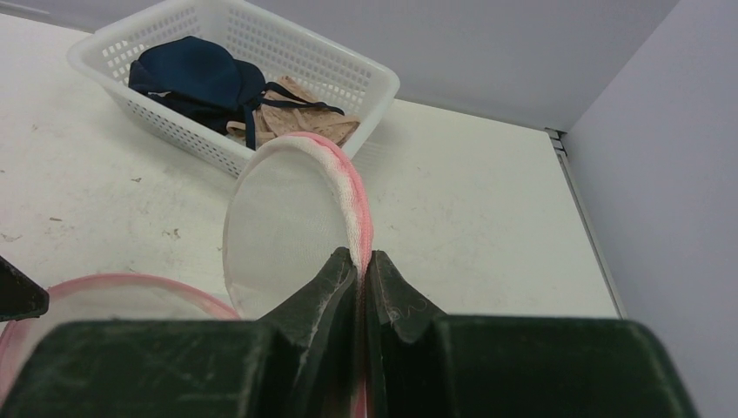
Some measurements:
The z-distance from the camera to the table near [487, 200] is 58.5 cm.
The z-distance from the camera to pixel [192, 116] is 49.9 cm.
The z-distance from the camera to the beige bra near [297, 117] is 52.8 cm.
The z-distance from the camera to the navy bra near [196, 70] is 52.9 cm.
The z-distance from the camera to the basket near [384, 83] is 54.1 cm.
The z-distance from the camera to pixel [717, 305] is 44.0 cm.
